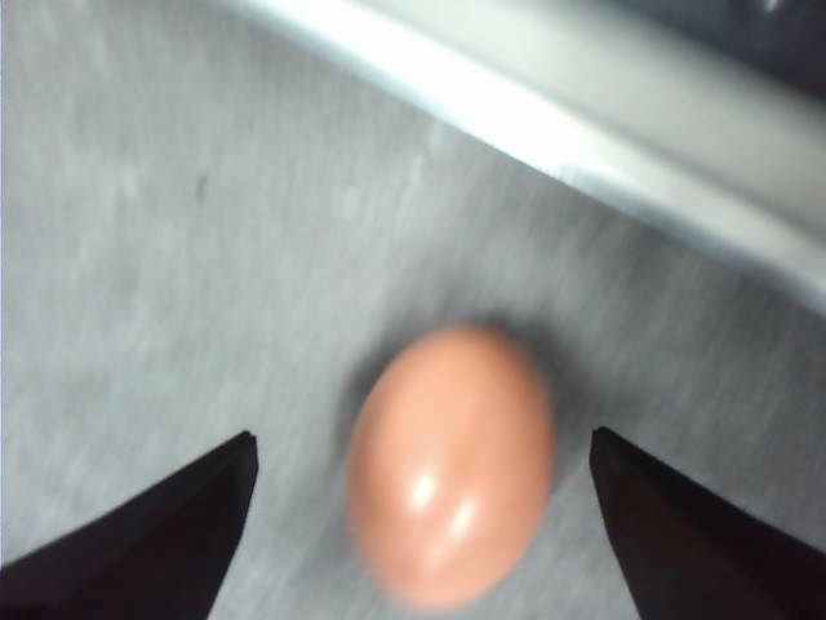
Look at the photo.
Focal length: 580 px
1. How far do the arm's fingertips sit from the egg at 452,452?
1.2 centimetres
